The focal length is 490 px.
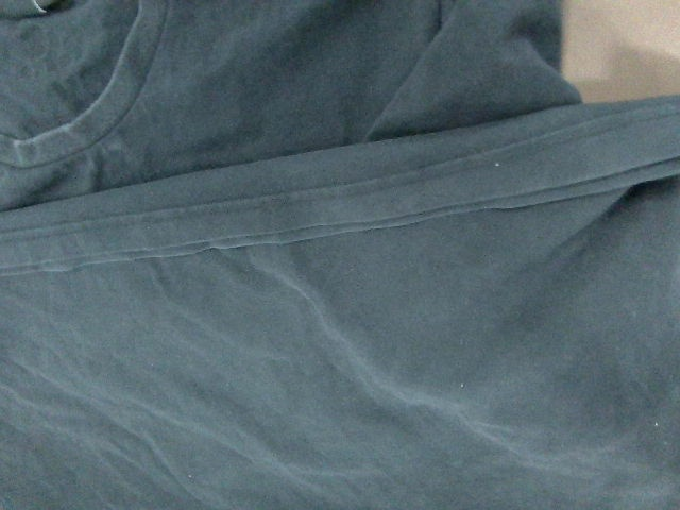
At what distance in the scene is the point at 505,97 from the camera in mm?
211

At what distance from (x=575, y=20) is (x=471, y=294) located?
4.88 inches

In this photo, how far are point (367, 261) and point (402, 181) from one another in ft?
0.147

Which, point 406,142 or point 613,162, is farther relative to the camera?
point 406,142

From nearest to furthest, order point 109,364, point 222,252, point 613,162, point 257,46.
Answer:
point 613,162
point 257,46
point 222,252
point 109,364

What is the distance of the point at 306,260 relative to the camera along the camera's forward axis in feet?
0.834

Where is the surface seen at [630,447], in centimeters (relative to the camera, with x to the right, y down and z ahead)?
(13.1, 8.8, 22.3)

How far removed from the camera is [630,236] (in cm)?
19.9

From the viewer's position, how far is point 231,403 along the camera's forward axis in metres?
0.303

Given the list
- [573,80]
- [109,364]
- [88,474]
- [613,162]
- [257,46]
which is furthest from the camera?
[88,474]

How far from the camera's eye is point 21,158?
281 millimetres

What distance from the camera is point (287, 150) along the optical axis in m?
0.242

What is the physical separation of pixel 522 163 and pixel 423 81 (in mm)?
57

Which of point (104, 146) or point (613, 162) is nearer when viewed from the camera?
point (613, 162)

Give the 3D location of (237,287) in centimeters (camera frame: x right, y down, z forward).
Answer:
(-5.7, 1.9, 26.8)

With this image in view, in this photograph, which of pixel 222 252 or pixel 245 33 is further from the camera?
pixel 222 252

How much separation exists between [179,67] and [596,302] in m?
0.222

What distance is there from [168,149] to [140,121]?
2.0 centimetres

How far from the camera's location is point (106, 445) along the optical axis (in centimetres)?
34.9

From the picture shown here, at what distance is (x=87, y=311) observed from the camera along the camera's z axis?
307 mm

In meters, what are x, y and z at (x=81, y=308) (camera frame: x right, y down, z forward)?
(-0.163, 0.035, 0.308)

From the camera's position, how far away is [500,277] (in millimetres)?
223

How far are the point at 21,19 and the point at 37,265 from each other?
0.464 ft
